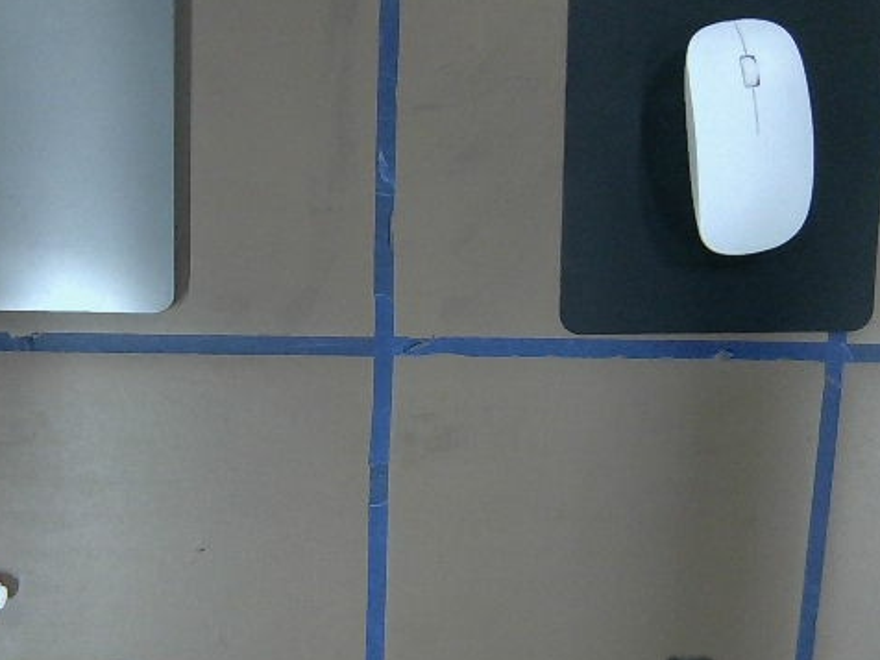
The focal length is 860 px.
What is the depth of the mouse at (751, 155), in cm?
41.5
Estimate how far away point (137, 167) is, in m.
0.417
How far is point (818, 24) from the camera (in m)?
0.424
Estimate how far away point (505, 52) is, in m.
0.422
